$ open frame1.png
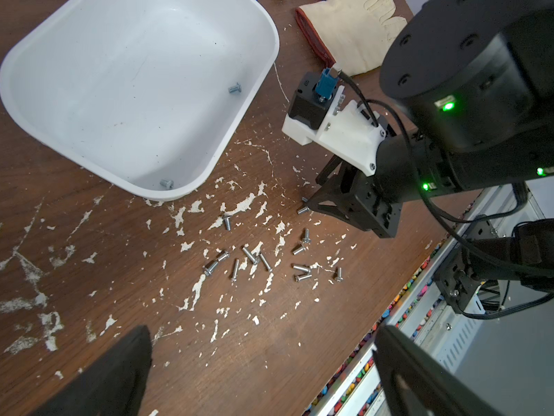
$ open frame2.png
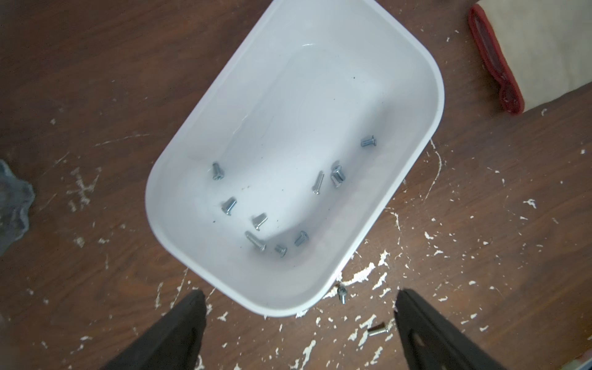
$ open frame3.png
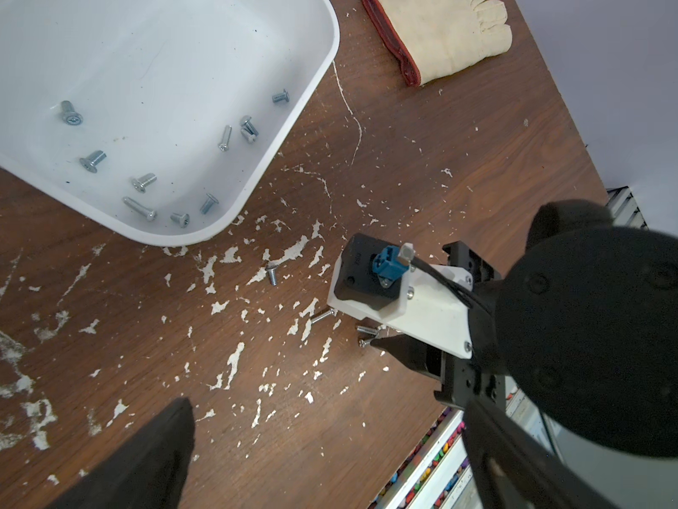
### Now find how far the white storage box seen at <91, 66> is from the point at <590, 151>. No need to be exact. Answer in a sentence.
The point at <590, 151> and the white storage box seen at <91, 66> are 0.76 metres apart.

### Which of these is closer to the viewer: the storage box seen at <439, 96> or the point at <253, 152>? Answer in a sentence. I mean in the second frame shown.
Of the storage box seen at <439, 96> and the point at <253, 152>, the lower depth value goes to the storage box seen at <439, 96>.

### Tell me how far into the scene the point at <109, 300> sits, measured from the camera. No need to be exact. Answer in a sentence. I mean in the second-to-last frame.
Along the camera's viewing axis, the point at <109, 300> is 0.21 metres out.

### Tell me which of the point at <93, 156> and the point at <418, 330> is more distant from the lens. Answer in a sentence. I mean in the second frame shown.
Given the point at <93, 156> and the point at <418, 330>, the farther one from the lens is the point at <93, 156>.

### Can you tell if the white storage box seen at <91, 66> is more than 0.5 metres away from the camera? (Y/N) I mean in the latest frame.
N

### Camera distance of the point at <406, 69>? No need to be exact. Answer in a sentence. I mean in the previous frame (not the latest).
From the lens, the point at <406, 69> is about 0.18 metres away.

